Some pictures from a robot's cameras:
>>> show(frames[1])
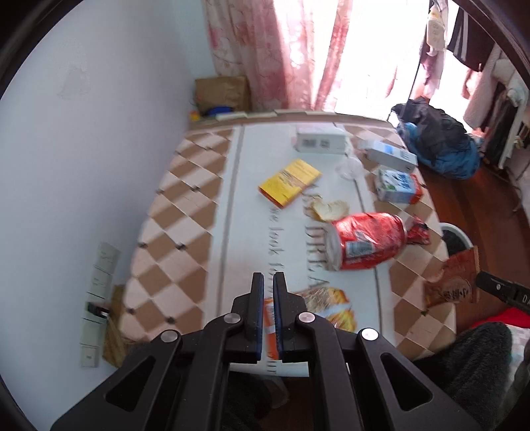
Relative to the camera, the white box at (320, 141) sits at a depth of 37 centimeters.
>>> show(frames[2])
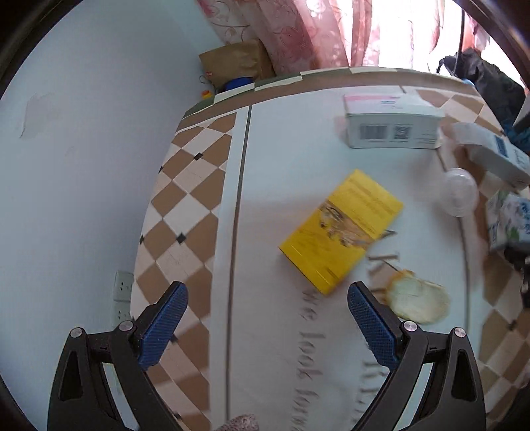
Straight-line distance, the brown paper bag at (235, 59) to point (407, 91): 85 centimeters.
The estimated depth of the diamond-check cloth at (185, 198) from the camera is 24 centimeters.
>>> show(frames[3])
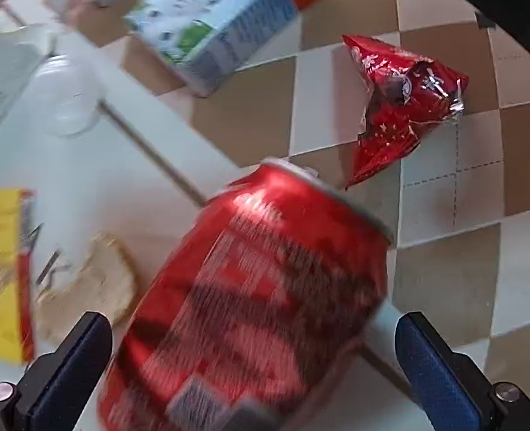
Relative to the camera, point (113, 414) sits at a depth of 9 centimeters.
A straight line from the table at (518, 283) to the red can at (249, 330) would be 11 centimeters long.
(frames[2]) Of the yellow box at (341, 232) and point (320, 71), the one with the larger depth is point (320, 71).
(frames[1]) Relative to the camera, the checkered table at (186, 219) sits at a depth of 34 centimeters.
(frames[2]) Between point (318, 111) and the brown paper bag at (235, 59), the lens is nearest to point (318, 111).
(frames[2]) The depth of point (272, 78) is 28 centimeters.
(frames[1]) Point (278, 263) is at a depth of 29 centimeters.
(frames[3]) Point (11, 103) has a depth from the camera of 19 centimeters.
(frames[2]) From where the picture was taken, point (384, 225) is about 14 centimeters away.
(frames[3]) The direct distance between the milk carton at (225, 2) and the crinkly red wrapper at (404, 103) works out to 8 centimeters.
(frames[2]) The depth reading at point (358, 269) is 15 centimeters.
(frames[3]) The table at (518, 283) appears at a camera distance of 12 centimeters.
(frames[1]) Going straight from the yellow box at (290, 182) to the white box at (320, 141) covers 12 centimeters.
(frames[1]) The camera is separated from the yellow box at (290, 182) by 34 centimeters.
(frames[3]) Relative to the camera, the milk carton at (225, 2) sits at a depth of 13 centimeters.
